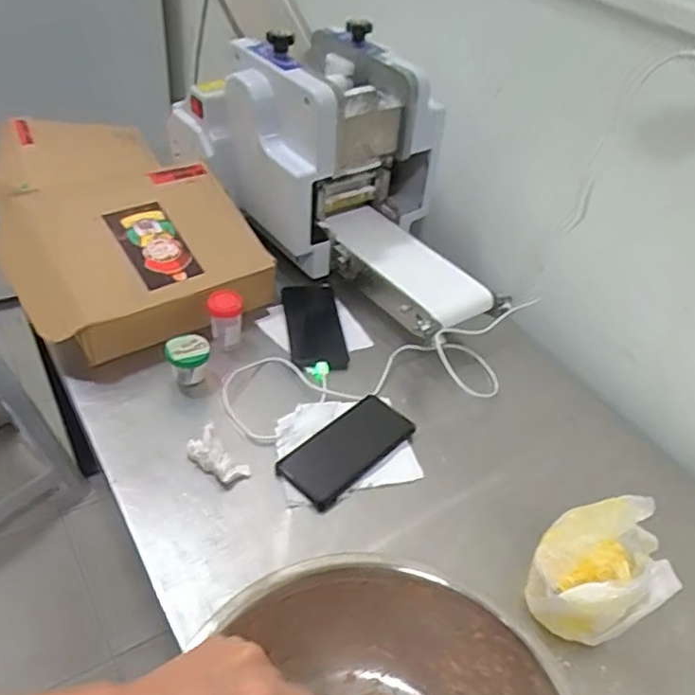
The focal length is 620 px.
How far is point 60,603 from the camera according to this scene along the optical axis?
134.8 cm

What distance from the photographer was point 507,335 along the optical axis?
829 millimetres

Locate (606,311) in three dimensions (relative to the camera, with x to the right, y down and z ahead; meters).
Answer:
(0.320, -0.043, 0.773)

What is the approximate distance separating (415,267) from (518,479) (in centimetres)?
33.9

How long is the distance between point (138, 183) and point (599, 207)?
580 mm

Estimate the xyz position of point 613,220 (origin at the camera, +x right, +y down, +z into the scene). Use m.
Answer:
(0.303, -0.144, 0.722)

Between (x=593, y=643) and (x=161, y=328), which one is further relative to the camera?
(x=161, y=328)

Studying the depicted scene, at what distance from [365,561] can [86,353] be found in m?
0.47

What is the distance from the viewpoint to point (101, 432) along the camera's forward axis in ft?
2.37

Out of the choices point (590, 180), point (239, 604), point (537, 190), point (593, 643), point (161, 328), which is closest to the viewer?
point (239, 604)

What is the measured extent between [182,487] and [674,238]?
0.61 m

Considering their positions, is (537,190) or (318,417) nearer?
(318,417)

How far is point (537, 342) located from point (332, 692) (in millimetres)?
503

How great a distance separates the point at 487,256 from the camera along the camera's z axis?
3.469ft

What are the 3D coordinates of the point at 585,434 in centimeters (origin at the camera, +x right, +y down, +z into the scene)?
(30.0, 11.0, 77.9)

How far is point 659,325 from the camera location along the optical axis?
74.7 cm

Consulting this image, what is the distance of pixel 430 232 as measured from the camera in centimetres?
107.5

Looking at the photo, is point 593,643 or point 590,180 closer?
point 593,643

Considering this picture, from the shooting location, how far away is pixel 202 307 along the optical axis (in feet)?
2.56

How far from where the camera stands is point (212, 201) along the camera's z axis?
0.92 metres

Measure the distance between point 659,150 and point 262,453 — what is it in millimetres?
535

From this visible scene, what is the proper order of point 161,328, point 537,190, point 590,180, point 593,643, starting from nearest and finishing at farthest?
1. point 593,643
2. point 590,180
3. point 161,328
4. point 537,190

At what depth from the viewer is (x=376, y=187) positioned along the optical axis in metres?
0.96
